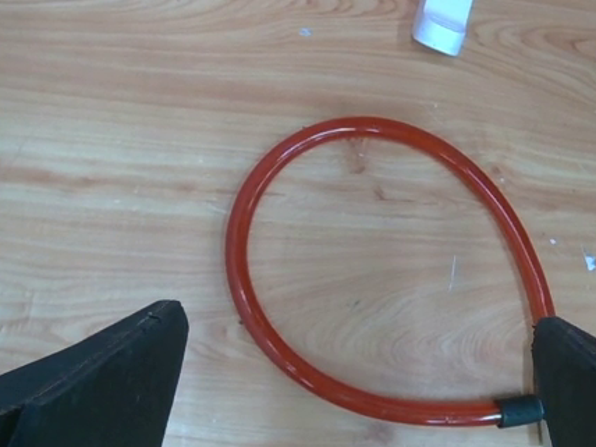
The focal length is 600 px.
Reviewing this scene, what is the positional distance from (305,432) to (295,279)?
0.087m

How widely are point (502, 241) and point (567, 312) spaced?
0.202 ft

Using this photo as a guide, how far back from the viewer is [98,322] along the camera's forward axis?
342 millimetres

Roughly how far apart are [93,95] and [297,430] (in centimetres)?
22.6

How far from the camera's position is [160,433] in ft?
0.444

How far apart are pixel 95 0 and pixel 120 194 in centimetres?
11.8

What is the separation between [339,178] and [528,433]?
0.633ft

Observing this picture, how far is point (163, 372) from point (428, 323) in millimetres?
244

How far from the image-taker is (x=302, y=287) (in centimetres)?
35.3

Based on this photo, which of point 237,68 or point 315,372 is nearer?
point 315,372

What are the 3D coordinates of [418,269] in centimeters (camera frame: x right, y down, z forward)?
(7.4, 2.8, 36.0)

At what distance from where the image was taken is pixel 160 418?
135mm

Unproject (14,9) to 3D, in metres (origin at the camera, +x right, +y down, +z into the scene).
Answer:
(-0.162, -0.124, 0.368)

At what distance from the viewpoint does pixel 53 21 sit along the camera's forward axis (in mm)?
369

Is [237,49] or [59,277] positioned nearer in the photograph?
[59,277]

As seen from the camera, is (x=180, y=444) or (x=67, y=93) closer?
(x=180, y=444)

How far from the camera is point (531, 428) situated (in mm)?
348

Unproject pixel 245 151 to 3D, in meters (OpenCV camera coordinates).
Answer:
(-0.030, -0.043, 0.364)

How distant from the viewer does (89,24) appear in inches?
14.58

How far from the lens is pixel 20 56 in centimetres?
36.4

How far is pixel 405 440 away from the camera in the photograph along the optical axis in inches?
13.45
